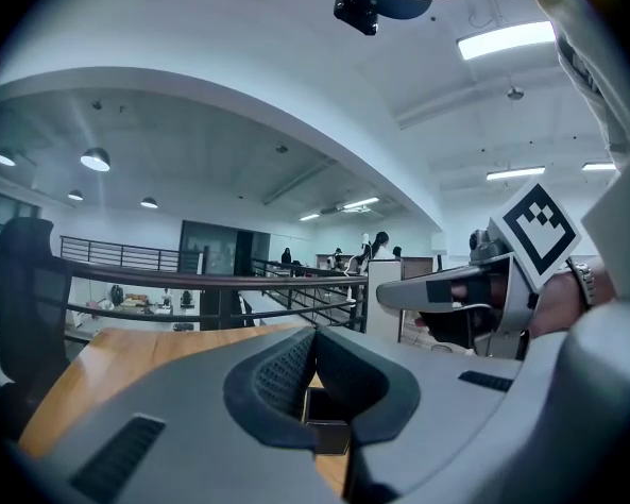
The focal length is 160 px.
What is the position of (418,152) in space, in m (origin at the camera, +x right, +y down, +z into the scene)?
(2.245, -2.163, 2.804)

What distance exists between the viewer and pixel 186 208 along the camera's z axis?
455.9 centimetres

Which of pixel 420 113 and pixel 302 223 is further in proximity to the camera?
pixel 302 223

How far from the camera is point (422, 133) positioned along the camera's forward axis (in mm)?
2326

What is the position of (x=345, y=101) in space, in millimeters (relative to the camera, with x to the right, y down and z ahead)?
(364, -1781, 1461)

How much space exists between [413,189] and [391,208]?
9.834 feet

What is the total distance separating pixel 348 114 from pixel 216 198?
17.780 ft

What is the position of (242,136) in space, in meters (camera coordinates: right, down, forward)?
(-1.527, -2.432, 2.784)

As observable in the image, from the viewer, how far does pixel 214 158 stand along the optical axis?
3481 millimetres

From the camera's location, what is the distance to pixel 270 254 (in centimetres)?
608.5

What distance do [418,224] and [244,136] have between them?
5.347 m

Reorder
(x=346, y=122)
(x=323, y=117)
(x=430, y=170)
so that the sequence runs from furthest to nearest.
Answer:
(x=430, y=170) → (x=346, y=122) → (x=323, y=117)

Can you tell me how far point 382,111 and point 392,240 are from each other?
398.6 cm

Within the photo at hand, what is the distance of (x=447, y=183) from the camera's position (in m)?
3.549

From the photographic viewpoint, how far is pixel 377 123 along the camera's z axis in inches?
73.07

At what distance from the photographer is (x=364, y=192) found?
5.069m

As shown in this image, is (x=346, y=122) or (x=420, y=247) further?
(x=420, y=247)

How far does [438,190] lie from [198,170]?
23.208 feet

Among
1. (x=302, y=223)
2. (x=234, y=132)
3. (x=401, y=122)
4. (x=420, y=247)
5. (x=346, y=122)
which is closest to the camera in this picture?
(x=346, y=122)

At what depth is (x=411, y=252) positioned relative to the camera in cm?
466.0

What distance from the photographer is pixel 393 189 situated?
6.922 ft

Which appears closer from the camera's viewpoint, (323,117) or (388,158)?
(323,117)

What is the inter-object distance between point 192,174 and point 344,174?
15.704 ft
